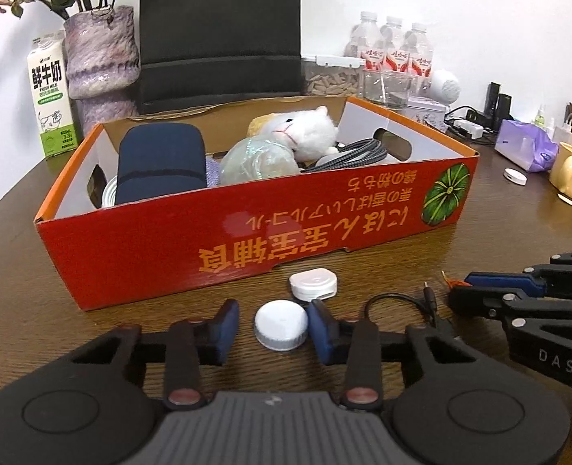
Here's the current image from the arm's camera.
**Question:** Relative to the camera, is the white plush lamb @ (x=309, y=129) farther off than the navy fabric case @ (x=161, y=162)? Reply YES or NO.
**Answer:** YES

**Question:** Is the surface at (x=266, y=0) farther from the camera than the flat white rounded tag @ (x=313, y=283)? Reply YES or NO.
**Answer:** YES

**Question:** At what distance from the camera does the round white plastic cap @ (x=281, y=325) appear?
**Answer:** 0.153 metres

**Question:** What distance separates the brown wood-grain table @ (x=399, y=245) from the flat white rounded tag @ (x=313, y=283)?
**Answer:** 0.094 metres

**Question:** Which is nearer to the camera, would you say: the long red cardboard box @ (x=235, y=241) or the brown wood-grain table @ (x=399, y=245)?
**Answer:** the long red cardboard box

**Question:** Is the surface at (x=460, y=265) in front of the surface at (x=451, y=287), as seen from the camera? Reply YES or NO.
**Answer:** NO

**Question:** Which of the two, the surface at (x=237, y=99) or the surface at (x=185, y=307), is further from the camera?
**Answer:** the surface at (x=237, y=99)

